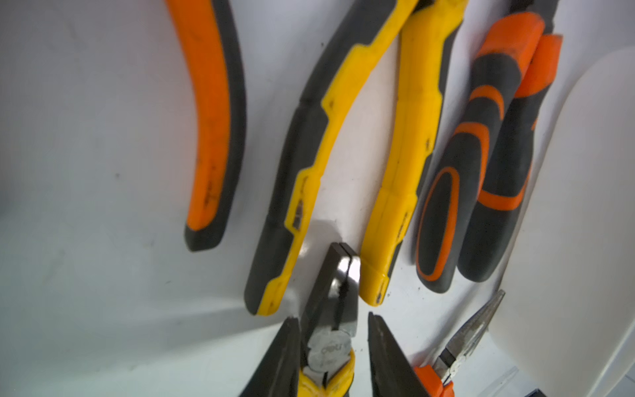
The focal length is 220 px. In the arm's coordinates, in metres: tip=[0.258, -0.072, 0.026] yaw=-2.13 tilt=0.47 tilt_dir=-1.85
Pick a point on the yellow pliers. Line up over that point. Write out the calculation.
Yellow pliers: at (331, 347)
Where the gripper would land: (329, 325)
Gap right in the image ~ -0.001 m
Gap up in the image ~ -0.006 m
Image right, in the arm's axes = (cos(yaw), sin(yaw)) = (cos(-2.13), sin(-2.13)) = (-0.531, -0.848)
Image up, in the arm's axes = (-sin(yaw), cos(yaw)) = (0.848, -0.531)
Move = gap right * image right + gap up * image up = -0.001 * (-0.531, -0.848) + (-0.006) * (0.848, -0.531) = (-0.005, 0.004) m
Goal = tip + move = (0.258, -0.072) + (-0.005, 0.004) = (0.253, -0.068) m
Distance to move = sqrt((-0.005)**2 + 0.004**2) = 0.006 m
Lined up already (within 0.02 m)? 0.006 < 0.02, so yes
